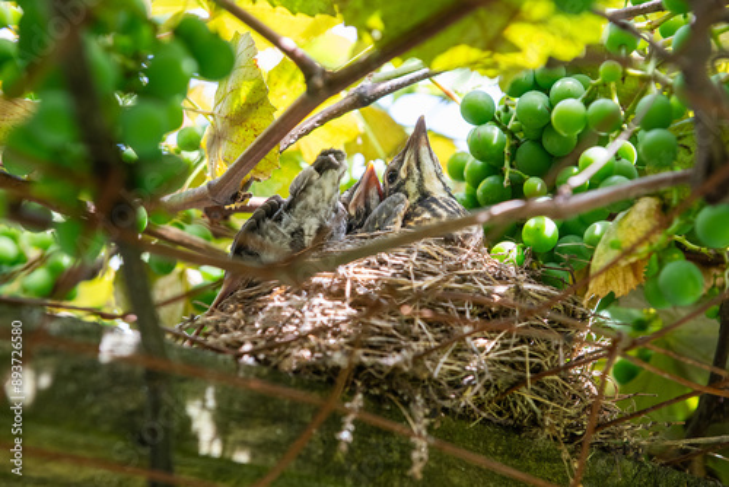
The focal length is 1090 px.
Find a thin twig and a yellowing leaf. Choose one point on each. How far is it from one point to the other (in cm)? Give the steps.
Thin twig: pixel (352, 104), depth ≈ 44.6 cm
Yellowing leaf: pixel (239, 114), depth ≈ 41.7 cm
Difference across the image ≈ 4.3 cm
Depth difference = 44.6 − 41.7 = 2.9 cm
Straight-line distance = √(difference across the image² + depth difference²) = √(4.3² + 2.9²) = 5.2 cm
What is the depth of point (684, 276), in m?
0.325
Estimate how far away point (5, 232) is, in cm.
45.6
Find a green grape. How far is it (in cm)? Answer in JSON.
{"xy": [169, 70], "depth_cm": 28.5}
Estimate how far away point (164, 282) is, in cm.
50.7
